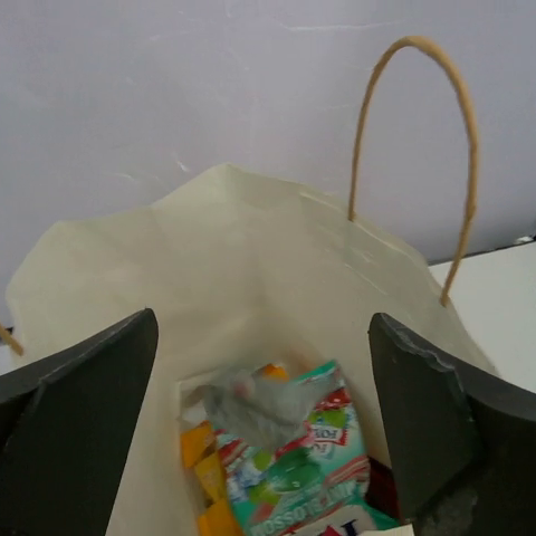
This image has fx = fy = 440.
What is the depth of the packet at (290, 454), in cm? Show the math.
Actual size: about 11.3 cm
Edges: (226, 482), (359, 426)
Size in pixels = sqrt((359 - 226)^2 + (482 - 426)^2) = 144 px
Distance = focal length * actual size / size in pixels = 440 * 11.3 / 144 = 34.5 cm
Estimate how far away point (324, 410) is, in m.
0.356
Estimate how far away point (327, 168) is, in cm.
51.2
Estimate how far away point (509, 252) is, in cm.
62.6
